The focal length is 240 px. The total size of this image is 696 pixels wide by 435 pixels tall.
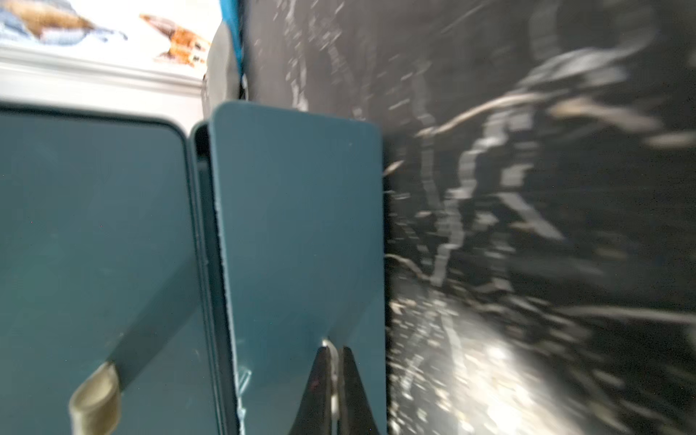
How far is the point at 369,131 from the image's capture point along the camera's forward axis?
10.5 cm

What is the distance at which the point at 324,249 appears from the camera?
96mm

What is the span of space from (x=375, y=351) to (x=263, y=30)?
0.838 ft

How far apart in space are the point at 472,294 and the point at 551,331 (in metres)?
0.022

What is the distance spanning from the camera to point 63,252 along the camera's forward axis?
0.271ft

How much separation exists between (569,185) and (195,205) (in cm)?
12.8

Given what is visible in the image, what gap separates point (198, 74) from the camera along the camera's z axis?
1.918 ft

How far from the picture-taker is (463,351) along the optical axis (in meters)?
0.092

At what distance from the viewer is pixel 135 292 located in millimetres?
95

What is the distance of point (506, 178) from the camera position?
0.074 m

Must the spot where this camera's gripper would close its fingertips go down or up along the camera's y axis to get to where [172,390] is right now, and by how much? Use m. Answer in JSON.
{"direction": "down", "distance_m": 0.018}

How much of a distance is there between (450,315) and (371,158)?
2.66 inches

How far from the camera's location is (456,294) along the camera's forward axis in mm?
92

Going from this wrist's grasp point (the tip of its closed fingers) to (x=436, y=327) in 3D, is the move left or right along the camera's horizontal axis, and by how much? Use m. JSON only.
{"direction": "right", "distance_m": 0.041}

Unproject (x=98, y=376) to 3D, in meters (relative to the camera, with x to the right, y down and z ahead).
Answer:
(-0.086, 0.052, 0.087)

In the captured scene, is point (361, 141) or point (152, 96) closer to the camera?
point (361, 141)

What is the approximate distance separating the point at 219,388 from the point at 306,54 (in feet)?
0.614

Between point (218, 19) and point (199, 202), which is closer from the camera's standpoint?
point (199, 202)

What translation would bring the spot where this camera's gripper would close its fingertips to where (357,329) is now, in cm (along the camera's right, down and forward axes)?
(0.8, -0.5, 1.4)

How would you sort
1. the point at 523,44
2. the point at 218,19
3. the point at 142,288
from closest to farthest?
the point at 523,44
the point at 142,288
the point at 218,19

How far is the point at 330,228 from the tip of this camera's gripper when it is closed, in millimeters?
48

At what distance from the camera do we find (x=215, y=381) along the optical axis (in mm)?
115

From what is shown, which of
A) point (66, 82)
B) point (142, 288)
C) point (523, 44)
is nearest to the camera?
point (523, 44)

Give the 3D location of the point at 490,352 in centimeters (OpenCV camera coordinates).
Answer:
(5.3, 4.2, 8.4)

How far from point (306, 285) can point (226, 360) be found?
0.064 meters

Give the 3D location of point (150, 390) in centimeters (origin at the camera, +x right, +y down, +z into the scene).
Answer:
(-7.7, 6.6, 10.1)
